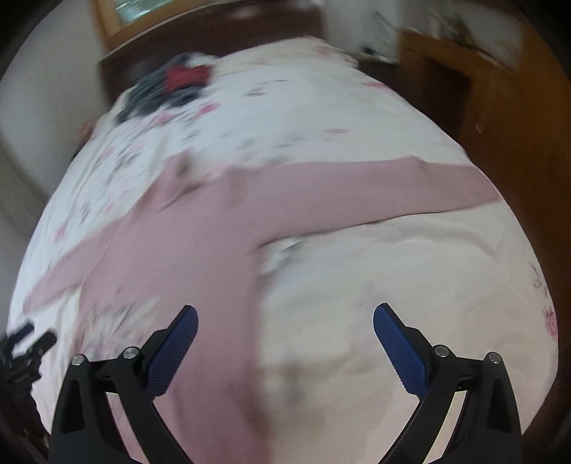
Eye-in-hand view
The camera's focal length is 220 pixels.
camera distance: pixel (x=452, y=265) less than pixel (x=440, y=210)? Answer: Yep.
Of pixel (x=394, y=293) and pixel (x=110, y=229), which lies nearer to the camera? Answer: pixel (x=394, y=293)
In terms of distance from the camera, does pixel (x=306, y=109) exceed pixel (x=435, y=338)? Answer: Yep.
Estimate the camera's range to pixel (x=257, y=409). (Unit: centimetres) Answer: 19.1
